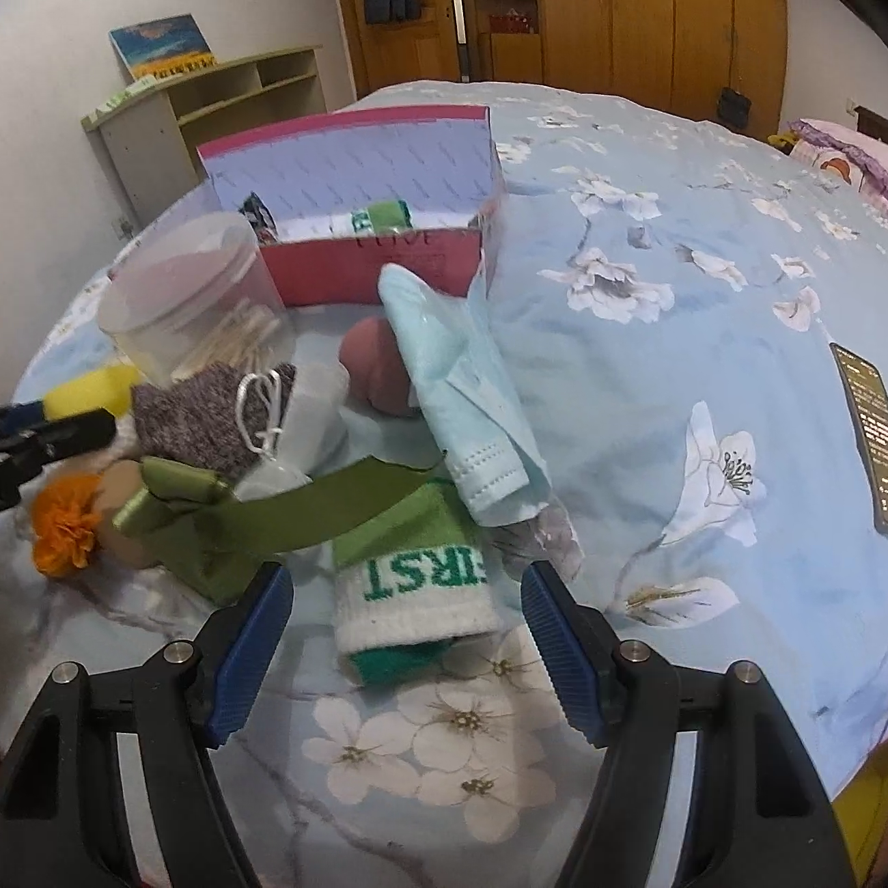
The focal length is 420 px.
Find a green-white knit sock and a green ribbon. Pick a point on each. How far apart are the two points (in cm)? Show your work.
Green-white knit sock: pixel (412, 590), depth ~ 11.5 cm
Green ribbon: pixel (211, 537), depth ~ 13.3 cm
Gap in the image plane ~ 7.0 cm
Depth gap = 13.3 - 11.5 = 1.8 cm
Distance = sqrt(gap in the image plane**2 + depth gap**2) = sqrt(7.0**2 + 1.8**2) = 7.2 cm
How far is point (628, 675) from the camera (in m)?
0.07
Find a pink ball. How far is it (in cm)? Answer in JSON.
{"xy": [371, 358], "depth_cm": 17.7}
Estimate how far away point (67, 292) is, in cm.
100.4
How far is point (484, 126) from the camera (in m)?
0.24
